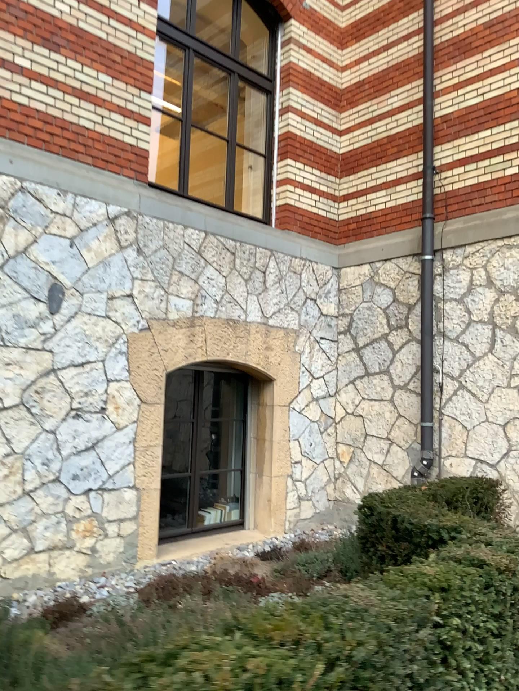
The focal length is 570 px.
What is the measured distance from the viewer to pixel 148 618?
8.91ft

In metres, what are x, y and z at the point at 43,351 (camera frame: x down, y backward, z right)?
(0.09, -4.09, -1.54)

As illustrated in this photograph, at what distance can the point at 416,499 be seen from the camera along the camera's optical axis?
3.27 meters

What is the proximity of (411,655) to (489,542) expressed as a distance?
0.88 meters

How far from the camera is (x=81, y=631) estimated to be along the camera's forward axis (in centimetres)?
297

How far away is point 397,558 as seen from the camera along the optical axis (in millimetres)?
3051

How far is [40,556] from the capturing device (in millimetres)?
4000

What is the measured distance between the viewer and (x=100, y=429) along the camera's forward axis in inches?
172

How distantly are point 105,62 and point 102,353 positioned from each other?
2410mm

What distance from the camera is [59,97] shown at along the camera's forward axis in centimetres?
438

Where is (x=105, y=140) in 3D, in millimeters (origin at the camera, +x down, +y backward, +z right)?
(-1601, -4633, -1238)

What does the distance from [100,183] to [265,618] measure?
12.5 ft

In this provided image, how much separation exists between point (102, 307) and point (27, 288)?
59 cm

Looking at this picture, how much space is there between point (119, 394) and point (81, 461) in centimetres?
58

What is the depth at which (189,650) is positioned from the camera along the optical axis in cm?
134

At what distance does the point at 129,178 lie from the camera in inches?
187

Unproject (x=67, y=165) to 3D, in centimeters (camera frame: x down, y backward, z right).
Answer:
(-132, -436, -145)

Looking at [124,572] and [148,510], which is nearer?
[124,572]

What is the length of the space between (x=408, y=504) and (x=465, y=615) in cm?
121
